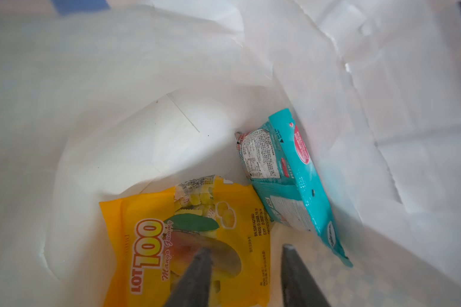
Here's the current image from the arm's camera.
> Splitting the photo into two halves along a vertical line through the gripper, is the yellow mango packet at [146, 253] found in the left or right part?
Left.
> The yellow mango packet at [146, 253] should sit in the middle of the final image. Adding canvas is not allowed, only trimming: which side, right or left?
Right.
